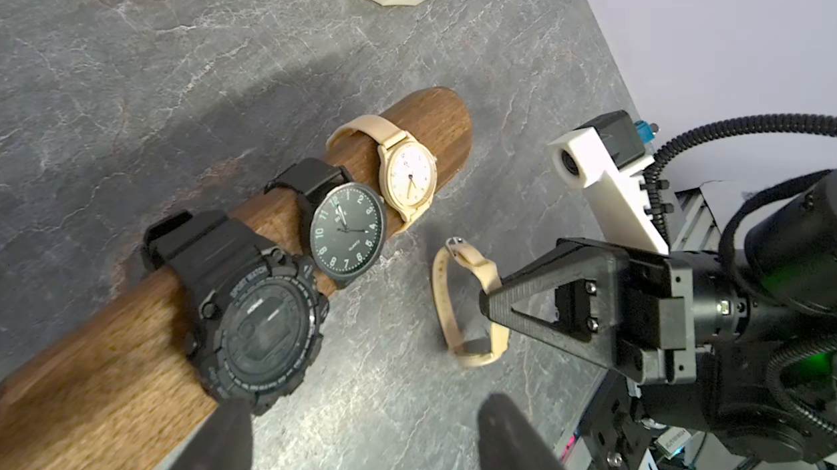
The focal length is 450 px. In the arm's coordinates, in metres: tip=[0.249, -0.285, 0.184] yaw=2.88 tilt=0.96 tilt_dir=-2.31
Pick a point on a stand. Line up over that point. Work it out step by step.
Stand: at (98, 396)
Where the gripper would land: (176, 377)
Gap right in the image ~ -0.042 m
Gap up in the image ~ 0.001 m
Image right, in the arm's axes = (cos(yaw), sin(yaw)) = (cos(2.88), sin(2.88)) = (-0.966, 0.259)
Image up, in the arm's axes = (-sin(yaw), cos(yaw)) = (-0.259, -0.966)
Move = gap right * image right + gap up * image up = -0.042 * (-0.966, 0.259) + 0.001 * (-0.259, -0.966) = (0.040, -0.012) m
New position = tip + move = (0.249, -0.285) + (0.040, -0.012) = (0.289, -0.297) m
Length of the move = sqrt(0.040**2 + (-0.012)**2) = 0.042 m
Lined up before moving (within 0.02 m)? 0.042 >= 0.02, so no
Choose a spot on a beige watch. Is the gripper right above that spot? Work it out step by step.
Beige watch: at (407, 179)
Where the gripper would land: (176, 377)
Gap right in the image ~ 0.075 m
Gap up in the image ~ 0.084 m
Image right, in the arm's axes = (cos(yaw), sin(yaw)) = (cos(2.88), sin(2.88)) = (-0.966, 0.259)
Image up, in the arm's axes = (-sin(yaw), cos(yaw)) = (-0.259, -0.966)
Move = gap right * image right + gap up * image up = 0.075 * (-0.966, 0.259) + 0.084 * (-0.259, -0.966) = (-0.094, -0.062) m
New position = tip + move = (0.249, -0.285) + (-0.094, -0.062) = (0.155, -0.347) m
Length of the move = sqrt((-0.094)**2 + (-0.062)**2) = 0.113 m
Lined up (within 0.02 m)? 0.113 >= 0.02, so no
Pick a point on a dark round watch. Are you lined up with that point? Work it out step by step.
Dark round watch: at (345, 229)
Where the gripper would land: (176, 377)
Gap right in the image ~ 0.042 m
Gap up in the image ~ 0.059 m
Image right, in the arm's axes = (cos(yaw), sin(yaw)) = (cos(2.88), sin(2.88)) = (-0.966, 0.259)
Image up, in the arm's axes = (-sin(yaw), cos(yaw)) = (-0.259, -0.966)
Move = gap right * image right + gap up * image up = 0.042 * (-0.966, 0.259) + 0.059 * (-0.259, -0.966) = (-0.056, -0.046) m
New position = tip + move = (0.249, -0.285) + (-0.056, -0.046) = (0.193, -0.331) m
Length of the move = sqrt((-0.056)**2 + (-0.046)**2) = 0.072 m
Lined up (within 0.02 m)? 0.072 >= 0.02, so no
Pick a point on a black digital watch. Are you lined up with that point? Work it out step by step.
Black digital watch: at (260, 322)
Where the gripper would land: (176, 377)
Gap right in the image ~ 0.004 m
Gap up in the image ~ 0.022 m
Image right, in the arm's axes = (cos(yaw), sin(yaw)) = (cos(2.88), sin(2.88)) = (-0.966, 0.259)
Image up, in the arm's axes = (-sin(yaw), cos(yaw)) = (-0.259, -0.966)
Move = gap right * image right + gap up * image up = 0.004 * (-0.966, 0.259) + 0.022 * (-0.259, -0.966) = (-0.010, -0.020) m
New position = tip + move = (0.249, -0.285) + (-0.010, -0.020) = (0.239, -0.305) m
Length of the move = sqrt((-0.010)**2 + (-0.020)**2) = 0.022 m
Lined up (within 0.02 m)? 0.022 >= 0.02, so no
